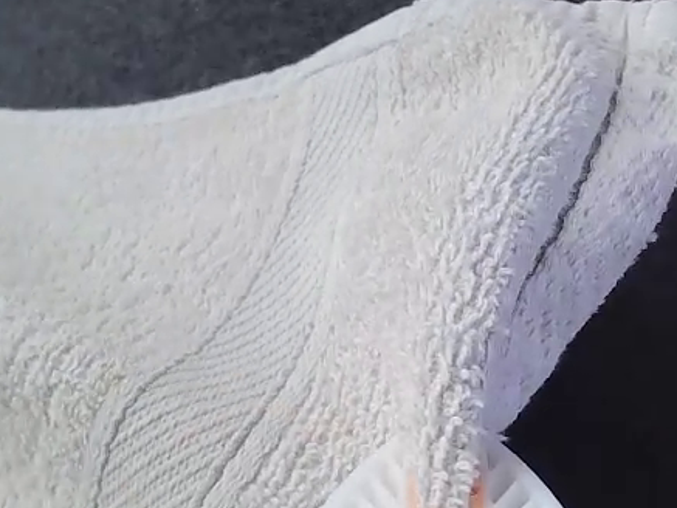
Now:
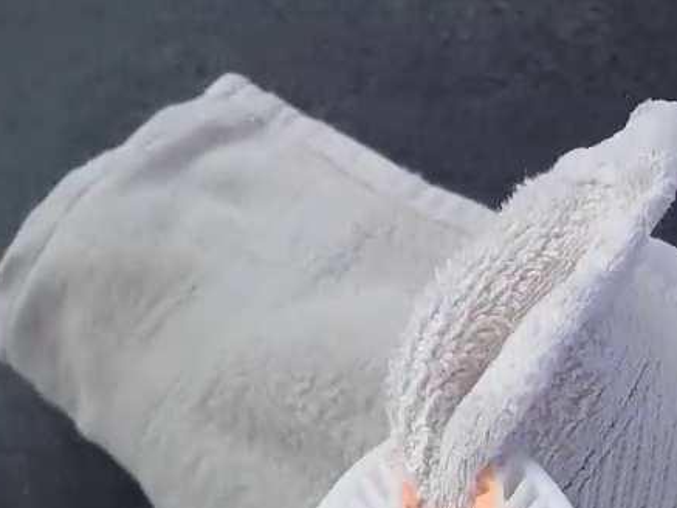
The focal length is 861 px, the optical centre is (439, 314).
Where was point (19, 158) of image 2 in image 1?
out of view
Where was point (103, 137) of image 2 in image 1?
out of view
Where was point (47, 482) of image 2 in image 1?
out of view
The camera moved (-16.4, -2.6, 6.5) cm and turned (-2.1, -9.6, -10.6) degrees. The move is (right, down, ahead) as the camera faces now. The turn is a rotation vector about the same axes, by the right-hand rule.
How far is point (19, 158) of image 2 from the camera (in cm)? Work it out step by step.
In image 1: out of view, so can't triangulate
Depth ~ 34.0 cm
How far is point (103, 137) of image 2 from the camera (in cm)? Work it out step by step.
In image 1: out of view, so can't triangulate
Depth ~ 31.6 cm
